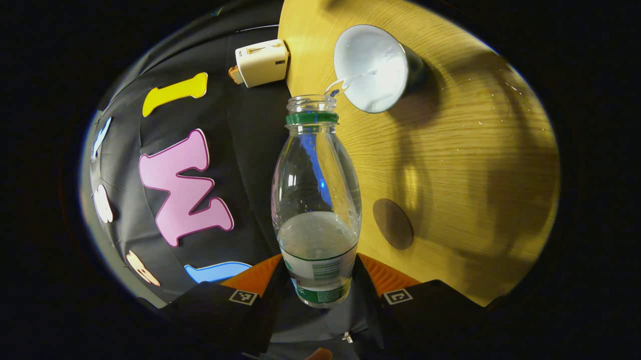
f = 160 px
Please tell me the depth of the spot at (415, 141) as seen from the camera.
11.5 centimeters
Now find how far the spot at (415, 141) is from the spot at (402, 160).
2.9 centimeters
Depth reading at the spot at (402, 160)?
14.0 centimeters
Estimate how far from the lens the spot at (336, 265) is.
9.3 centimeters
